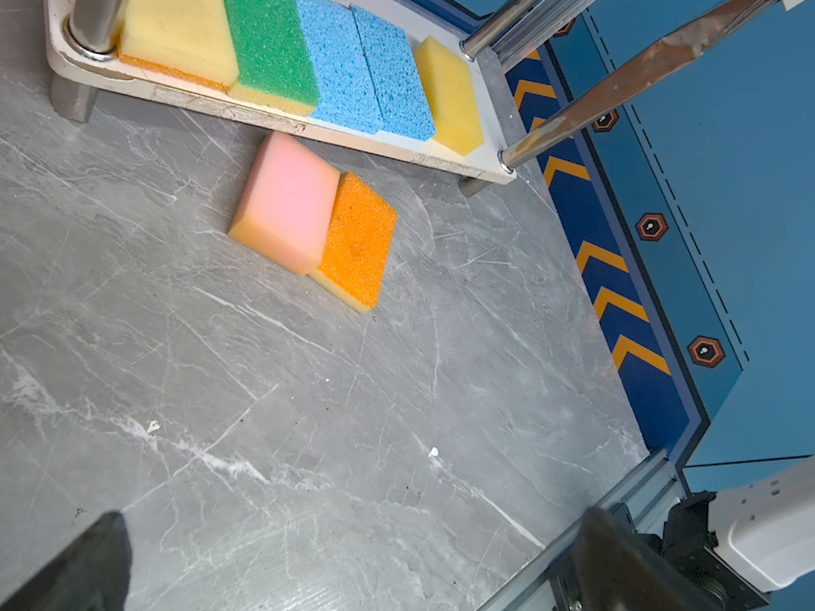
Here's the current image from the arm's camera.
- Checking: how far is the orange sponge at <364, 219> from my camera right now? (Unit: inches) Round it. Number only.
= 17
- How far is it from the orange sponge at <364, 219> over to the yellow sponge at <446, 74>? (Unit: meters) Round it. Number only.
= 0.18
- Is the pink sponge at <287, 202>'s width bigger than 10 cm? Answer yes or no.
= no
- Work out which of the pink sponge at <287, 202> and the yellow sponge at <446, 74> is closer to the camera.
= pink sponge
